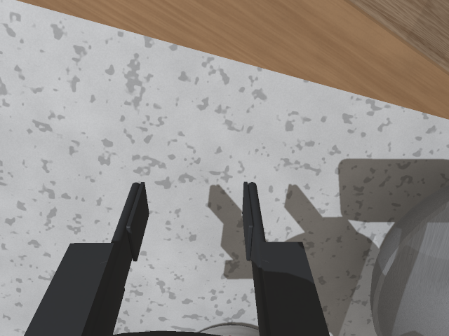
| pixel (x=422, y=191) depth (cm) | 21.9 |
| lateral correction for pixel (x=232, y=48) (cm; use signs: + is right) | 1.8 |
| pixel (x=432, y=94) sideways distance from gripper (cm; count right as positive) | 13.4 |
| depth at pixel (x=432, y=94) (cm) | 19.5 |
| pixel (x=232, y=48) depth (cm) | 18.0 |
